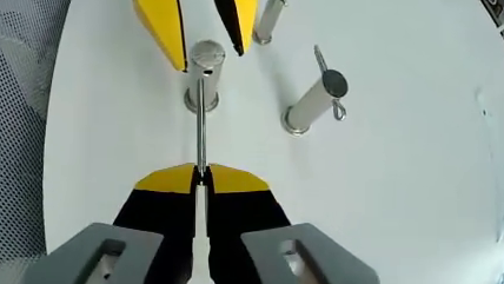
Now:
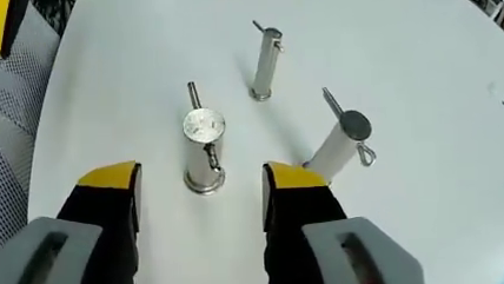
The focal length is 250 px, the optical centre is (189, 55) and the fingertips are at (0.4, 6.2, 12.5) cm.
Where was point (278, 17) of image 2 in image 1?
out of view
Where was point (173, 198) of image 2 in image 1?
[172, 115]
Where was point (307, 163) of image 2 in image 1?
[292, 107]
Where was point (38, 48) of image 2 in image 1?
out of view
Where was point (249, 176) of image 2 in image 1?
[240, 105]
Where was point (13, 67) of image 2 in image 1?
out of view
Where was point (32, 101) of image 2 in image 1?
[48, 26]
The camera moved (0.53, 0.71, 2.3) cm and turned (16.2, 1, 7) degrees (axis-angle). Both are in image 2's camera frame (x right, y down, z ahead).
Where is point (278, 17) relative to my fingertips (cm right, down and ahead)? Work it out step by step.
In image 1: out of view, so can't triangulate
Estimated depth ≈ 30.1 cm
Right of the camera ≈ 11.4 cm
Down from the camera ≈ -4.8 cm
Offset = (right, down, depth) - fingertips = (11.4, -4.8, 30.1) - (0.4, 6.2, 12.5) = (11.0, -11.0, 17.6) cm
Is that point where the fingertips would close? no
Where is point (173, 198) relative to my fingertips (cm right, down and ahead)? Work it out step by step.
In image 1: (172, 115)
Lens distortion: too large to triangulate
Estimated depth ≈ 13.9 cm
Right of the camera ≈ -1.0 cm
Down from the camera ≈ 9.1 cm
Offset = (right, down, depth) - fingertips = (-1.0, 9.1, 13.9) - (0.4, 6.2, 12.5) = (-1.4, 2.9, 1.4) cm
Is that point where the fingertips would close? no
